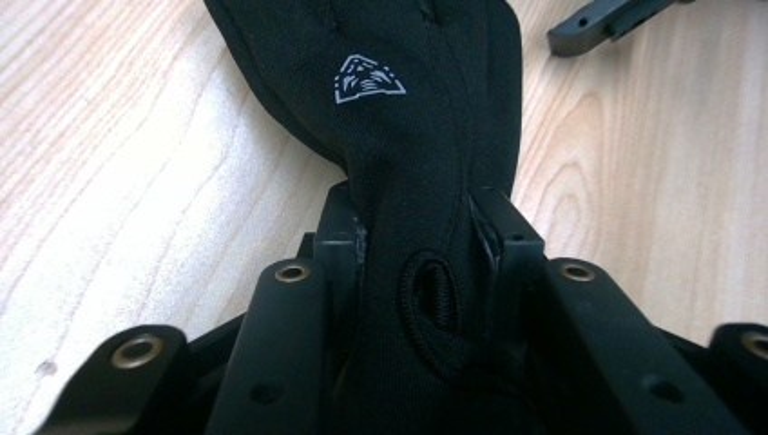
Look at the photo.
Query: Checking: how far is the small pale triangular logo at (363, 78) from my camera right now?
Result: The z-distance from the camera to the small pale triangular logo at (363, 78) is 102 mm.
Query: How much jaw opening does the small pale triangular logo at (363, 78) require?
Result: A grasp on the small pale triangular logo at (363, 78) requires a jaw opening of about 14 mm.
